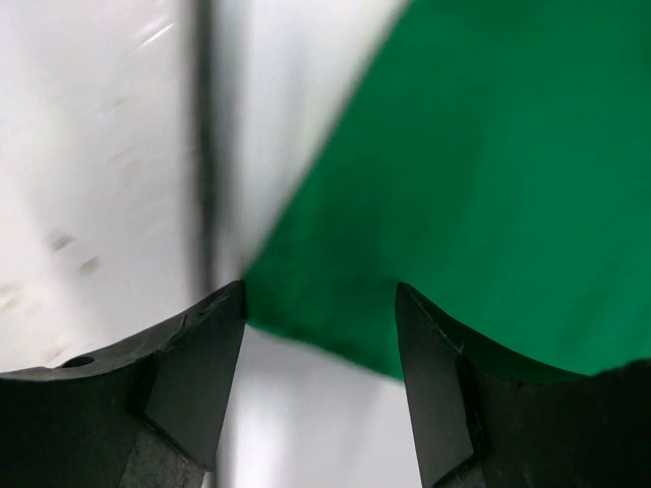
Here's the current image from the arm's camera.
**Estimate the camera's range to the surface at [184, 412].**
I'd say 8.9 centimeters.

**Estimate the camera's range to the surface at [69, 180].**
I'd say 12.2 centimeters.

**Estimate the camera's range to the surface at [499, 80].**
I'd say 11.4 centimeters.

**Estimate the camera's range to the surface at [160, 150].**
I'd say 11.8 centimeters.

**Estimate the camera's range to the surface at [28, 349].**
I'd say 16.0 centimeters.

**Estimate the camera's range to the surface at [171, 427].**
I'd say 8.1 centimeters.

